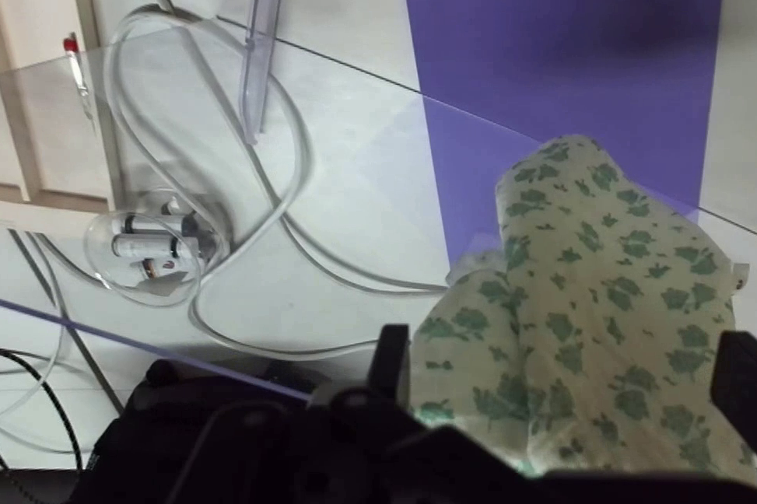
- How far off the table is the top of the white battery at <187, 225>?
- 5.5 centimeters.
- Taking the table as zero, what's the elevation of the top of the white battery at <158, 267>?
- 5.8 centimeters.
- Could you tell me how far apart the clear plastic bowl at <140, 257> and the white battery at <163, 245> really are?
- 3.2 centimeters.
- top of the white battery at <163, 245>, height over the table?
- 6.8 centimeters.
